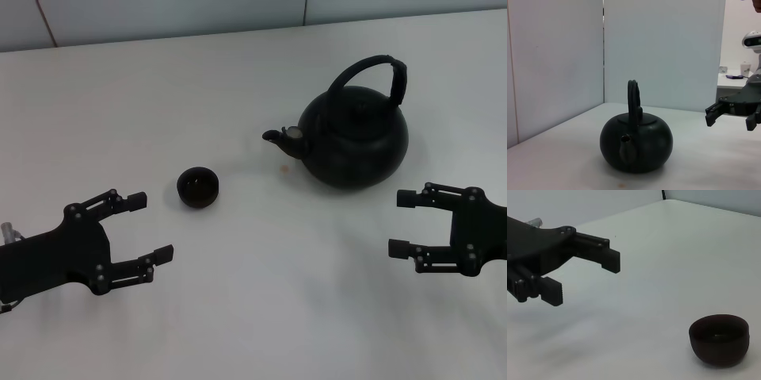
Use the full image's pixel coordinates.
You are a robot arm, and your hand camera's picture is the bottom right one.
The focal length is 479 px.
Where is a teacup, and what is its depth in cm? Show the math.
Position in the image: (719, 340)
Edge pixels: (690, 341), (749, 341)
Span in the image = 749 - 690 = 59 px
Physical span ≈ 4.8 cm
Distance from the camera = focal length · physical span / span in the image = 479 · 4.8 / 59 = 39.0 cm
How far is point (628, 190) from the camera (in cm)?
103.6
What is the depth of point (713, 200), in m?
0.927
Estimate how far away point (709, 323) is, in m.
0.431
